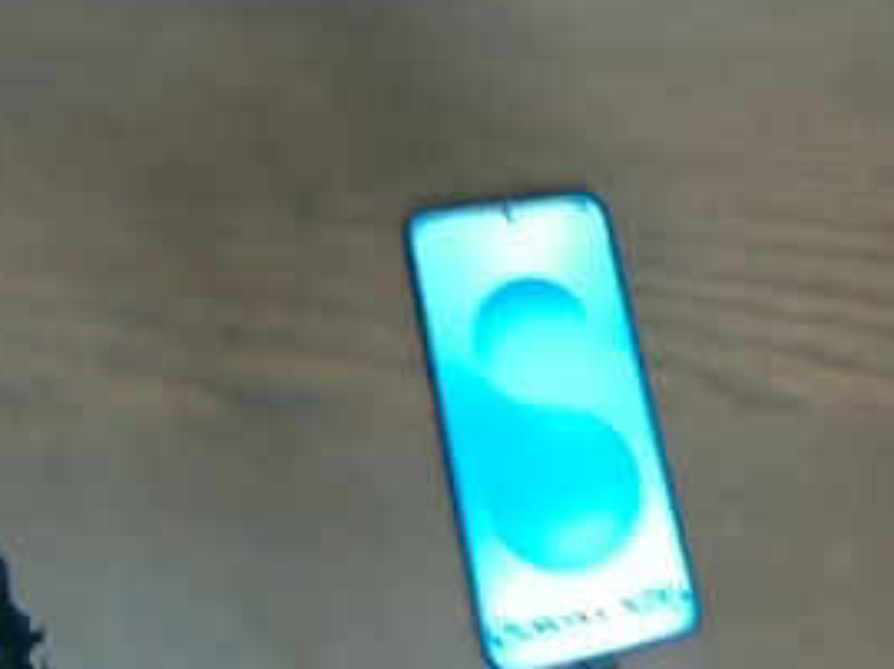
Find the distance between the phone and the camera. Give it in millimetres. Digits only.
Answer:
357
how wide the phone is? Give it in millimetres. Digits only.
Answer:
74
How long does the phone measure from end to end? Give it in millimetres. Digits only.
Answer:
157
